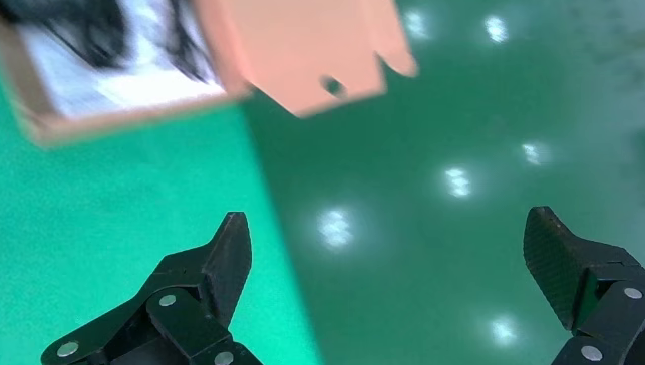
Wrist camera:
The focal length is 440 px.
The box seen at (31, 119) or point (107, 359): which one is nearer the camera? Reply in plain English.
Of the box seen at (31, 119) and point (107, 359), the one in front from the camera's view is point (107, 359).
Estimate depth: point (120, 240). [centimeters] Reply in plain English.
The range from the camera to point (120, 240) is 38.3 centimeters.
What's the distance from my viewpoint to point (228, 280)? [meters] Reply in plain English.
The distance from the camera to point (228, 280) is 0.128 meters.
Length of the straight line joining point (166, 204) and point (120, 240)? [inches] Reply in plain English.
Between point (166, 204) and point (120, 240), the distance is 1.9 inches.
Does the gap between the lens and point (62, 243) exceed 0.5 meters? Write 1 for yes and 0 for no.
0
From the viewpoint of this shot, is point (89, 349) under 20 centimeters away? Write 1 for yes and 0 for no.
1
